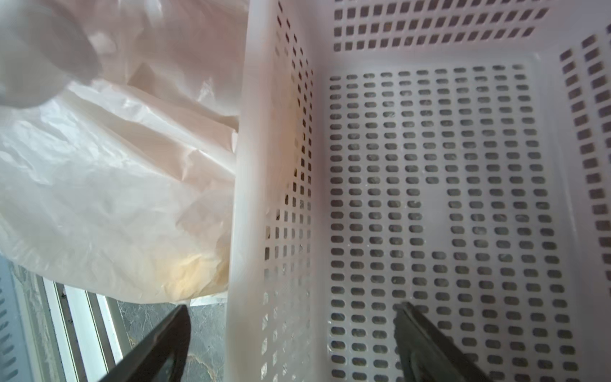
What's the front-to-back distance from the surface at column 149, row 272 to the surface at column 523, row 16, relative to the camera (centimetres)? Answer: 5.9cm.
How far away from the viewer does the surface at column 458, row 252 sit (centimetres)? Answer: 20.6cm.
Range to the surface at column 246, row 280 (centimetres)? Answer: 10.6cm.
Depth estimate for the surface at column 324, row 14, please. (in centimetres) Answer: 19.0cm.
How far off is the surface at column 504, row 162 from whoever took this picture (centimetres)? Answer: 21.3cm.
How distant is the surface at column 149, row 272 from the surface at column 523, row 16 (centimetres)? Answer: 32.7cm.
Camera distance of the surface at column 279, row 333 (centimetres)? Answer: 13.7cm.
